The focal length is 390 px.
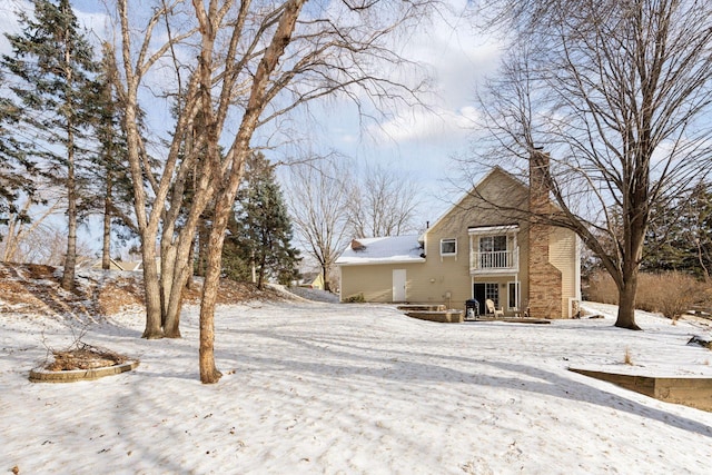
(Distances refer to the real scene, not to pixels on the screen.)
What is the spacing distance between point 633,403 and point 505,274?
604 inches

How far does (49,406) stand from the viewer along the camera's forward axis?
4.52m

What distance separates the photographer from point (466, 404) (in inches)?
175

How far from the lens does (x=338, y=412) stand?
422 centimetres

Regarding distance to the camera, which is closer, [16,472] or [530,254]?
[16,472]

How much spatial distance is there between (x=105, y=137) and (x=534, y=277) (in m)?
19.3

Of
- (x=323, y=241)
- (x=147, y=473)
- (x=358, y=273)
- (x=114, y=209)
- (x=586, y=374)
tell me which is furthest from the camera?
(x=323, y=241)

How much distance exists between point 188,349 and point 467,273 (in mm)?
15957

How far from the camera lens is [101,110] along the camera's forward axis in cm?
1407

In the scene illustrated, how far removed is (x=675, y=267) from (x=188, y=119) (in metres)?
31.9

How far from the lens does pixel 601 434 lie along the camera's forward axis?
3812 mm

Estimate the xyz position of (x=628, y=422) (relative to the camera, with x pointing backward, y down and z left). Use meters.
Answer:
(-4.19, 1.99, -2.94)

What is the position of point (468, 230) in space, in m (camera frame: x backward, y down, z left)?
(-20.48, -0.35, -5.97)

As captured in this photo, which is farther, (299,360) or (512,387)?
(299,360)

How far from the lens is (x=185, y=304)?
1591 cm

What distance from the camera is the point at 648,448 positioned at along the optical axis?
143 inches

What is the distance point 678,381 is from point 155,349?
8.88 meters

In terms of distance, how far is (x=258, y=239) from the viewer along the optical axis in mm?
23859

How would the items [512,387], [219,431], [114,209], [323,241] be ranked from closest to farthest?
[219,431]
[512,387]
[114,209]
[323,241]

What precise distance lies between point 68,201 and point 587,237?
1779 cm

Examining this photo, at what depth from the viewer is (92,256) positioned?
37.1 meters

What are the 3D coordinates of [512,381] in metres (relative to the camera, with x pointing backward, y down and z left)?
(-5.34, 1.98, -2.15)

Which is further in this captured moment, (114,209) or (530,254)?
(530,254)
